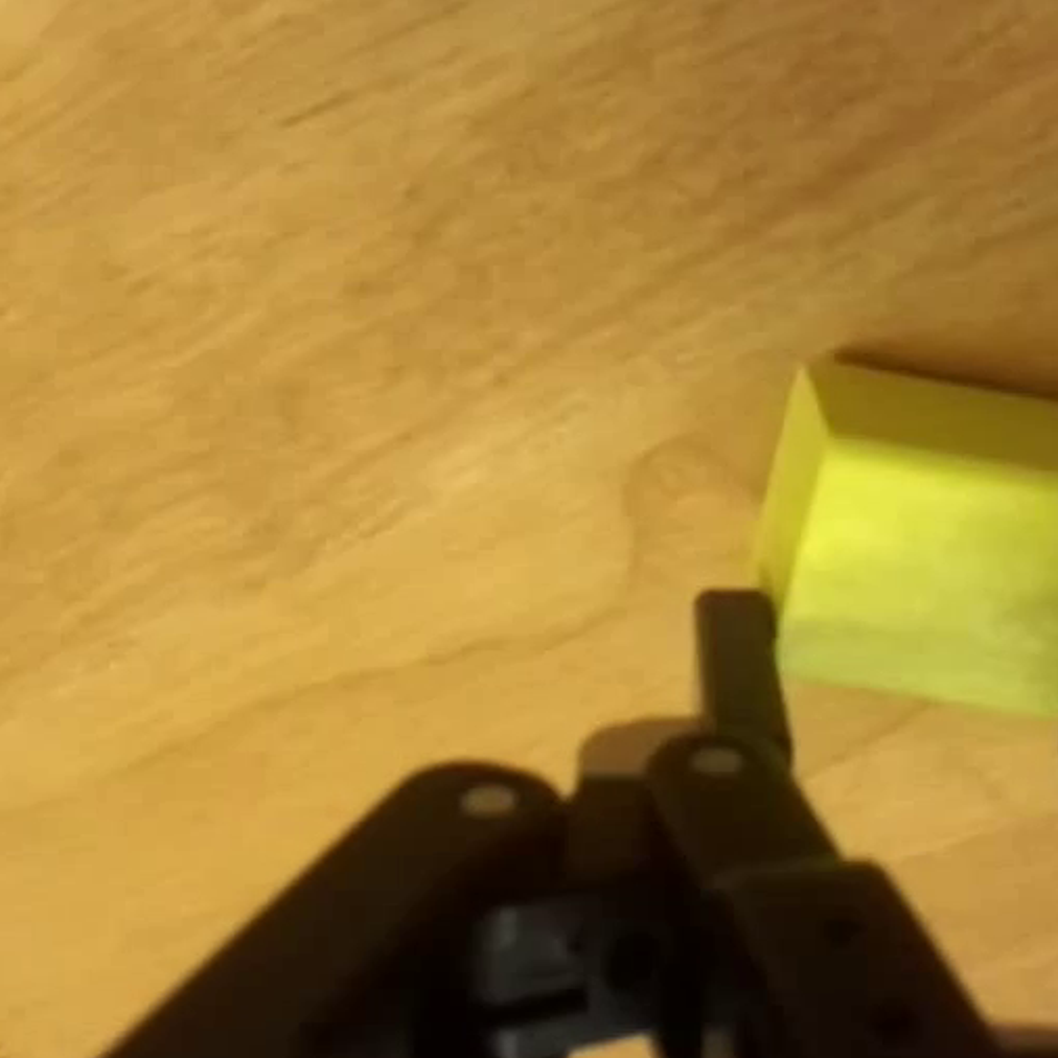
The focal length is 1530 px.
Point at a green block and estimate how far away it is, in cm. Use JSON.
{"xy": [962, 517], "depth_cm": 15.0}
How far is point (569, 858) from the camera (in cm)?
12.1
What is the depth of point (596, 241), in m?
0.175
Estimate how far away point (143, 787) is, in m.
0.241
